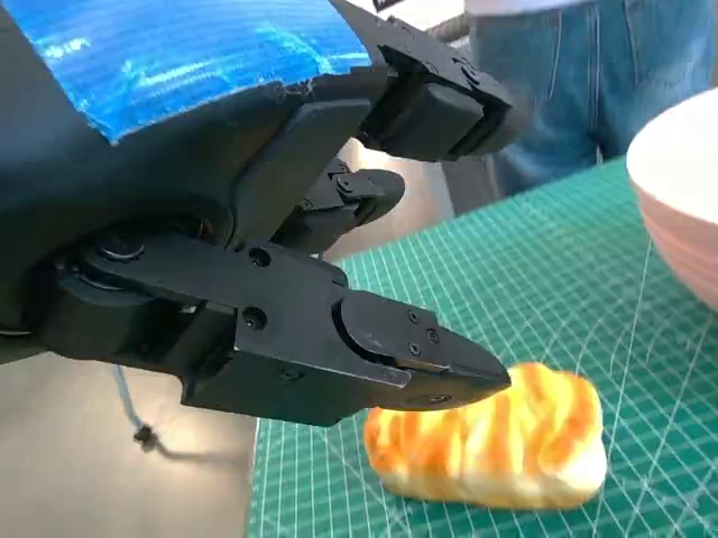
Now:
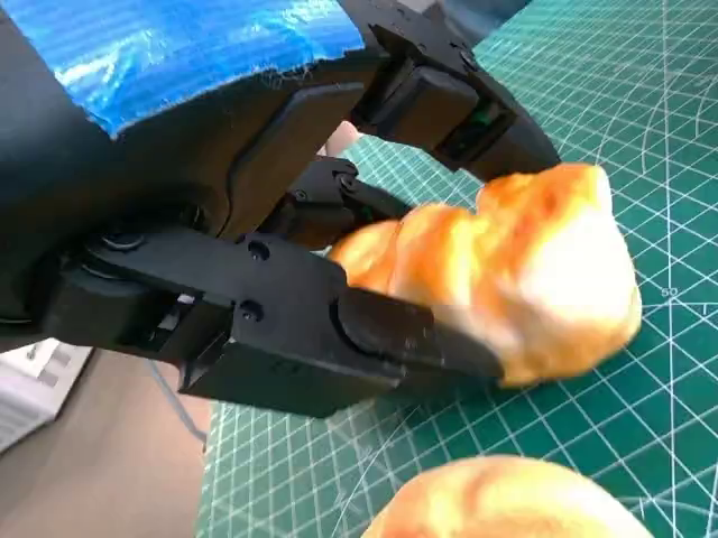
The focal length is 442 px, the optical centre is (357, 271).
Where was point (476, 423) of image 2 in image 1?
[474, 511]
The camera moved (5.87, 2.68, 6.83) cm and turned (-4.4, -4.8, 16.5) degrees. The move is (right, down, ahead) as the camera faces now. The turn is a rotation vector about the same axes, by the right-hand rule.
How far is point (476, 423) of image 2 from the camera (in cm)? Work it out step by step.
Same point in image 1: (474, 511)
Lens distortion: small
Corrected for the turn = (474, 511) rotated by (4.4, 4.8, -16.5) degrees = (568, 428)
Disparity in x = 568 - 476 = 92 px
Pixels from centre = 568 - 357 = 211 px
Depth = (focal length * move right - pixels from centre * move ahead) / disparity = (442 * 5.87 - 211 * 6.83) / 92 = (2594.54 - 1441.13) / 92 = 1153.41 / 92 = 12.5 cm
